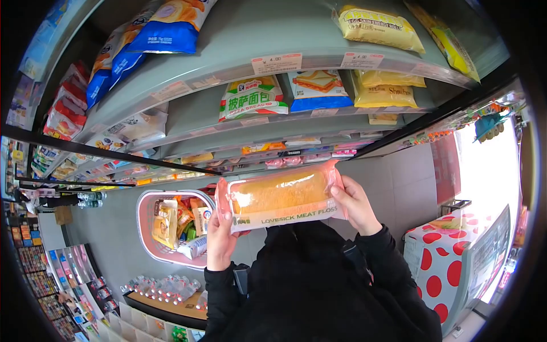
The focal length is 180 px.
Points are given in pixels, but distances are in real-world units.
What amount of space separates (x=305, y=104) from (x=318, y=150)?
24.51 inches

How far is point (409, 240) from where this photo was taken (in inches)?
38.02

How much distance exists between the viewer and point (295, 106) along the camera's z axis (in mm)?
319

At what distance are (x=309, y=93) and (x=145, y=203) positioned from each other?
78.9 cm

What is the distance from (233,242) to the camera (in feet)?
1.150

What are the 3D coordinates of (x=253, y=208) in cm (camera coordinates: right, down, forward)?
(-2.4, 7.3, 30.4)

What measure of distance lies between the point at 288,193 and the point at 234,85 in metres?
0.250

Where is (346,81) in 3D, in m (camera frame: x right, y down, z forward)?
(0.180, -0.194, 0.336)

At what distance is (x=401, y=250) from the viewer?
3.582ft

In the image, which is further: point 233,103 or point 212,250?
point 233,103

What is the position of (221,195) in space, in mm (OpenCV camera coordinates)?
(-90, 57, 333)

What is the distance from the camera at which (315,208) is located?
0.282 m

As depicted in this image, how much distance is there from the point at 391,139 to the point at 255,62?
75.1 cm

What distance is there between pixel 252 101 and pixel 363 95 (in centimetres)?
22.5

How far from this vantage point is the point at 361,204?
0.270 meters

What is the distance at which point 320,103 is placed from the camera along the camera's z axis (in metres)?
0.316

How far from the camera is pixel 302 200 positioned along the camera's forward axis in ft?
0.965

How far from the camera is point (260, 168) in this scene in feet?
3.746

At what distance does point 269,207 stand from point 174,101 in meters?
0.344
